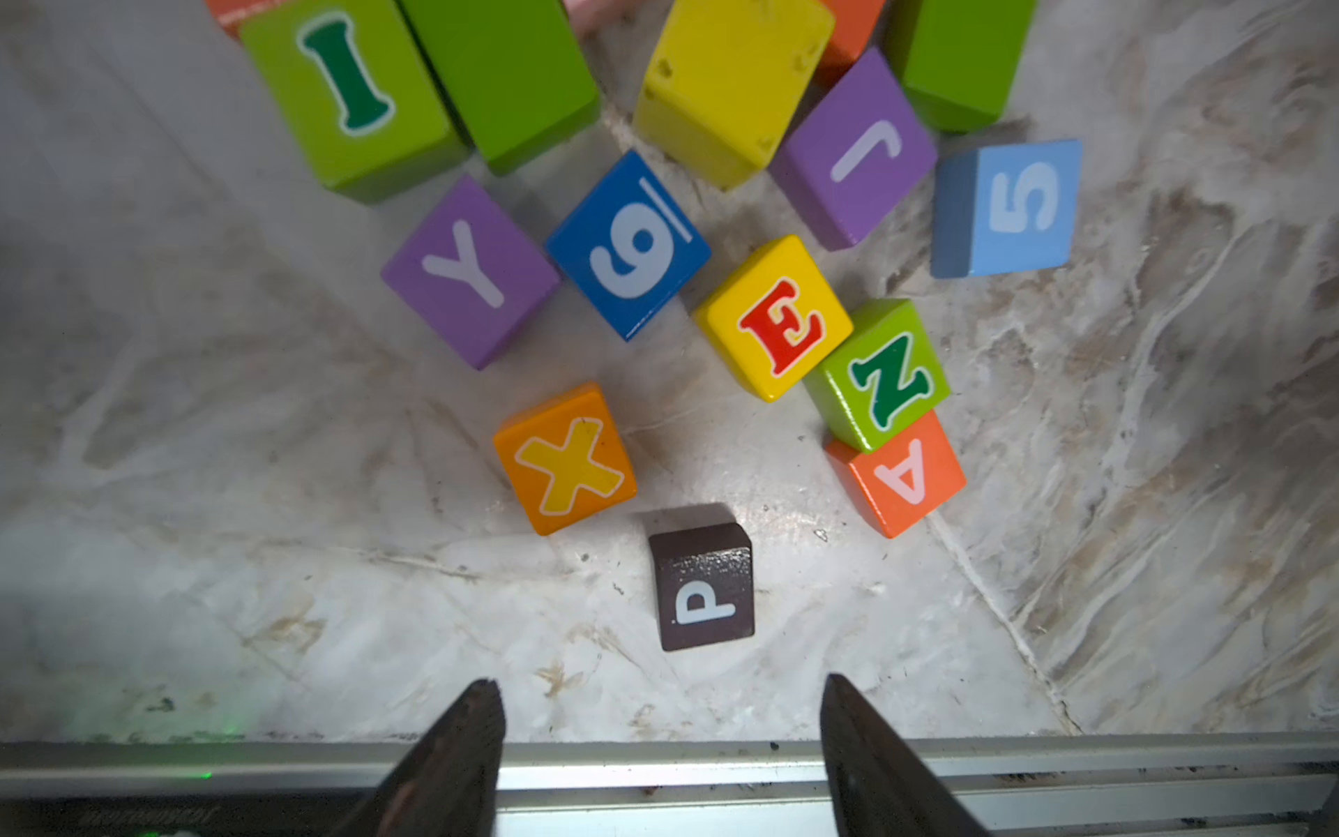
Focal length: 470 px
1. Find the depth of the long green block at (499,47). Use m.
0.097
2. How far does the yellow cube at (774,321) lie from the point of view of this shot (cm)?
11.6
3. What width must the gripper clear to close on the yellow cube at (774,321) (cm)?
3.1
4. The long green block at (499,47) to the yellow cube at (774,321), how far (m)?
0.080
